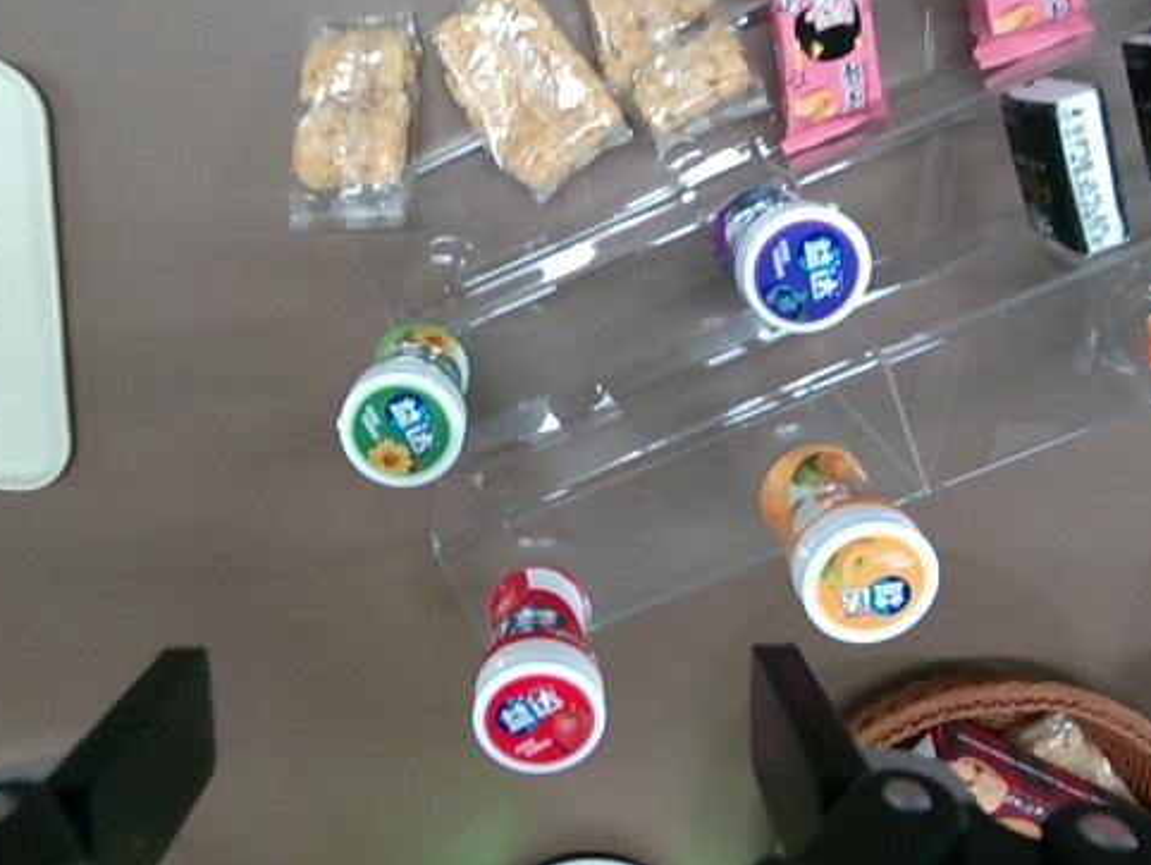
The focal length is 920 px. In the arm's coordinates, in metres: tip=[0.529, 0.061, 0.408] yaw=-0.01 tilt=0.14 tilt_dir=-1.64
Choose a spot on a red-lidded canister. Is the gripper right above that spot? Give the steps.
Red-lidded canister: pixel (538, 684)
Going straight down, the gripper lands at: (539, 246)
Offset right in the image ≈ 0.000 m
Offset up in the image ≈ -0.143 m
Image right, in the arm's axes = (cos(yaw), sin(yaw)) = (cos(-0.01), sin(-0.01)) = (1.000, -0.010)
Image up, in the arm's axes = (-sin(yaw), cos(yaw)) = (0.010, 1.000)
Move = offset right × image right + offset up × image up = 0.000 × (1.000, -0.010) + (-0.143) × (0.010, 1.000) = (-0.001, -0.143) m
Goal = tip + move = (0.529, 0.061) + (-0.001, -0.143) = (0.528, -0.082) m
Distance to move = √((-0.001)² + (-0.143)²) = 0.143 m
Lined up (within 0.02 m)? 0.143 ≥ 0.02, so no
